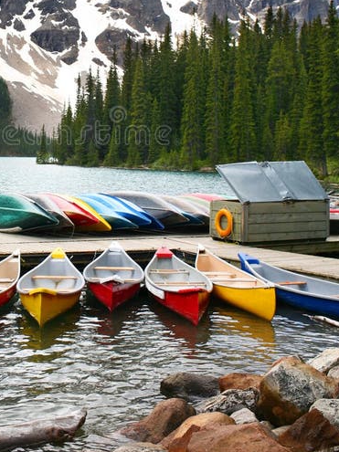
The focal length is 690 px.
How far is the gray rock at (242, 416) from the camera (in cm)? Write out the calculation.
Edges: (231, 418), (255, 414)
True size ~ 31.5 cm
Apparent size = sqrt((255 - 231)**2 + (418 - 414)**2) = 24 px
Distance = focal length * true size / apparent size = 690 * 31.5 / 24 = 905.6 cm
